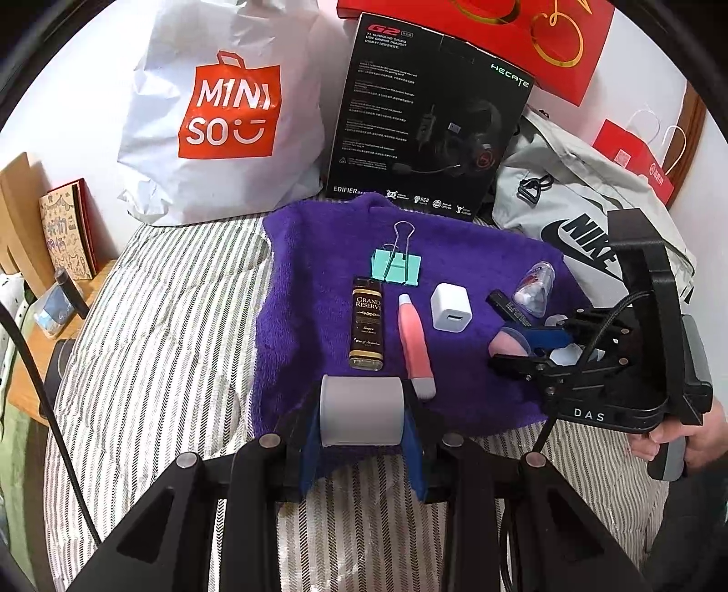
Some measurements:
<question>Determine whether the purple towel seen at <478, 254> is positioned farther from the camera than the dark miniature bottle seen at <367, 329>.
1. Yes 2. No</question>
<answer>1</answer>
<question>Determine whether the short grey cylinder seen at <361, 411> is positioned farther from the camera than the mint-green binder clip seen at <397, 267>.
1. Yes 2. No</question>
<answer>2</answer>
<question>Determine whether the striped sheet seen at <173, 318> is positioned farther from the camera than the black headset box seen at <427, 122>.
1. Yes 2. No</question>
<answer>2</answer>
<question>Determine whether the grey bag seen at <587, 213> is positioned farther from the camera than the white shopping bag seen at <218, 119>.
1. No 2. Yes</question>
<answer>2</answer>
